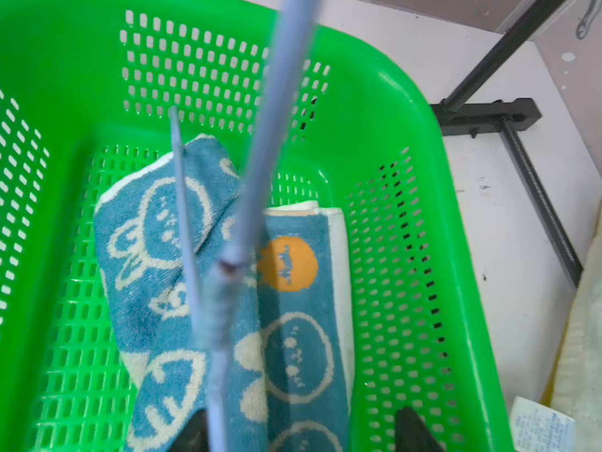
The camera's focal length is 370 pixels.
The Euclidean distance from the gripper fingertips to the light-blue towel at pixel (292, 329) is 14.2 cm.
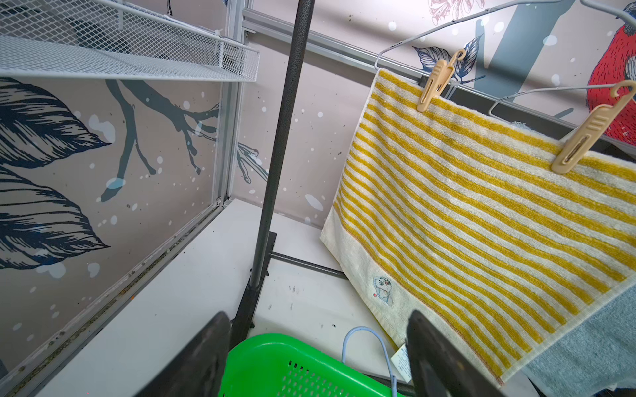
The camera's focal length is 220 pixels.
The Euclidean distance from the gripper fingertips to the clothespin at pixel (575, 154) is 26.8 cm.
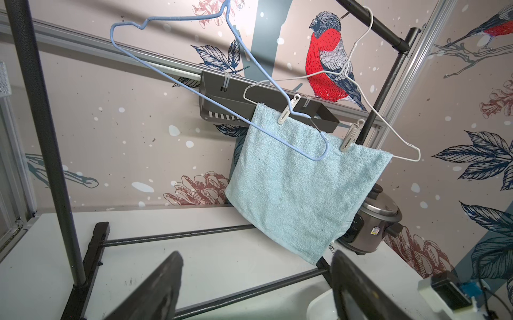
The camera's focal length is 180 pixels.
The Euclidean distance from the gripper fingertips to the white clothespin at pixel (355, 128) is 34.6 cm.
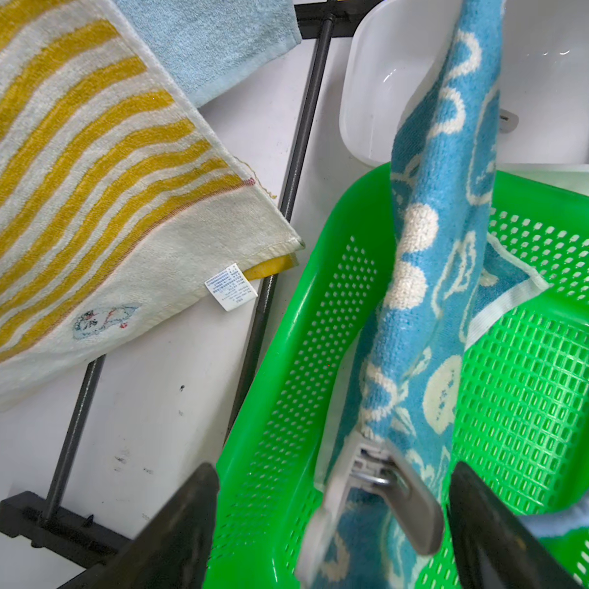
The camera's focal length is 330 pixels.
The Euclidean distance from the gripper fingertips to the teal towel at pixel (211, 41) is 34.0 cm.
